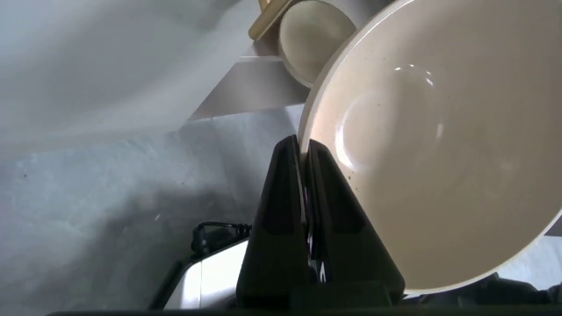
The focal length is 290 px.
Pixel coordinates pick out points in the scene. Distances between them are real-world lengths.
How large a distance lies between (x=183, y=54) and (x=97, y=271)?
576 mm

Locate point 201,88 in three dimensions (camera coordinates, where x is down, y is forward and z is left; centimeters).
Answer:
(-9.7, 38.0, 10.4)

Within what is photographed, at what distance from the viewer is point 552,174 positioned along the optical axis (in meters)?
0.140

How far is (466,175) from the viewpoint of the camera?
162 millimetres

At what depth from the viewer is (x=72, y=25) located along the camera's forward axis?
0.170 m

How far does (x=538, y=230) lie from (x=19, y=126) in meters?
0.431

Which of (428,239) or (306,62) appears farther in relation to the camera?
(306,62)

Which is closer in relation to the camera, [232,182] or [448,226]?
[448,226]

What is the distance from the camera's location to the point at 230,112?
0.657m

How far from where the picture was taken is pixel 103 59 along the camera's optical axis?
22.0 cm

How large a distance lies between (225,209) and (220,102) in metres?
0.294

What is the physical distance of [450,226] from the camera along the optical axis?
6.33 inches

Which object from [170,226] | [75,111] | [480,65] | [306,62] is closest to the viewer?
[480,65]

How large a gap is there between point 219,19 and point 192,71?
9.5 cm

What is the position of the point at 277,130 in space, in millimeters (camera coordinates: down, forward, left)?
(-93, 858, 5)

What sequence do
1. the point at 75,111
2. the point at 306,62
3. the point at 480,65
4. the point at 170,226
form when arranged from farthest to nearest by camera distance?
the point at 170,226 > the point at 306,62 > the point at 75,111 > the point at 480,65

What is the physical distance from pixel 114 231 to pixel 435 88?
0.693 m

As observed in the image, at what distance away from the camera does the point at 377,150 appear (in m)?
0.163

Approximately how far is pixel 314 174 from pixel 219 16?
0.180 metres

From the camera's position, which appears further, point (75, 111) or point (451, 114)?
point (75, 111)

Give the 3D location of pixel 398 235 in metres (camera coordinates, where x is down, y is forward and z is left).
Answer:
(0.042, 0.161, -0.067)

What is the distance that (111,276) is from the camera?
2.061 feet

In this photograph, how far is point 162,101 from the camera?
0.375 meters
